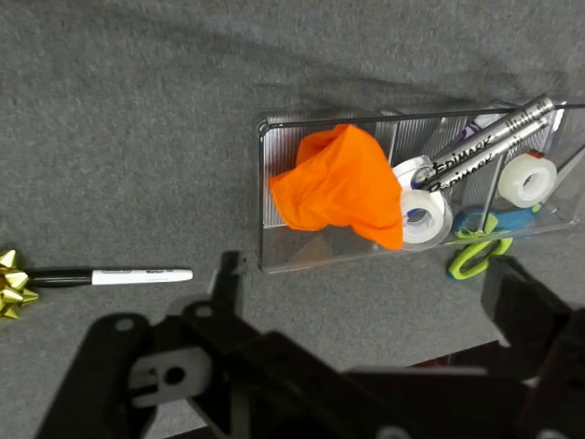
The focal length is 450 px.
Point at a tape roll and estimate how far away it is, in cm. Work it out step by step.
Position in the image: (528, 175)
Opposite edges: (512, 202), (543, 156)
Span in pixels = sqrt((543 - 512)^2 + (202 - 156)^2) = 55 px
True span ≈ 5.3 cm
Depth = focal length * true span / span in pixels = 450 * 5.3 / 55 = 43.4 cm
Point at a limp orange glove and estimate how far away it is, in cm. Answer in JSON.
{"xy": [338, 191], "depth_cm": 34.6}
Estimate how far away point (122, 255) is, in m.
0.395
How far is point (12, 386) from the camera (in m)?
0.428
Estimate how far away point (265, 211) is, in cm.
40.2
